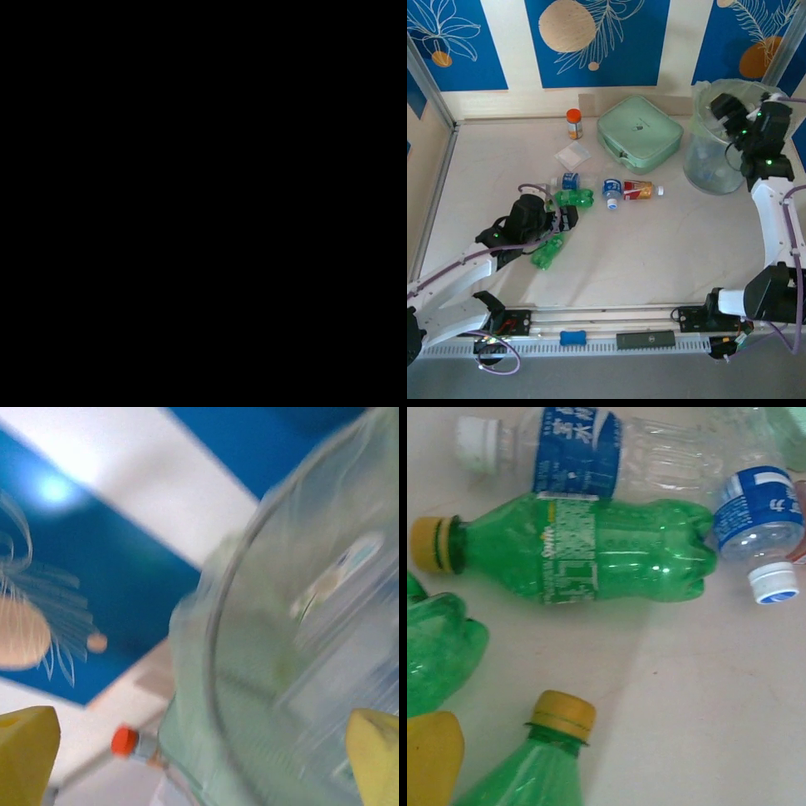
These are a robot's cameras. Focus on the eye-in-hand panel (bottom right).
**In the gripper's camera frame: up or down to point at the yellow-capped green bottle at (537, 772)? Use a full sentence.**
To aim directly at the yellow-capped green bottle at (537, 772), the end effector must shift, in its own camera frame, down.

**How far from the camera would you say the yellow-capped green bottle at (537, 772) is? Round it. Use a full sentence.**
The estimated depth of the yellow-capped green bottle at (537, 772) from the camera is 16 centimetres.

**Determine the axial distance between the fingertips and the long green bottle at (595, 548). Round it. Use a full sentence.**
Moving straight along its axis, the tool tip reaches the level of the long green bottle at (595, 548) after 11 centimetres.

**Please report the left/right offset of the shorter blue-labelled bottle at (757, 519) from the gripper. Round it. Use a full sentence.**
The lateral shift required before the jaws line up with the shorter blue-labelled bottle at (757, 519) is 7 centimetres right.

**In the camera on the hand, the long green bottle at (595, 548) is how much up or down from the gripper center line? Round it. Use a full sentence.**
The gripper's vertical error to the long green bottle at (595, 548), expressed in its own frame, is 1 centimetre up.

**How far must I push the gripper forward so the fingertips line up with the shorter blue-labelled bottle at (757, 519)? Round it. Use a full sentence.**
Moving straight along its axis, the tool tip reaches the level of the shorter blue-labelled bottle at (757, 519) after 18 centimetres.

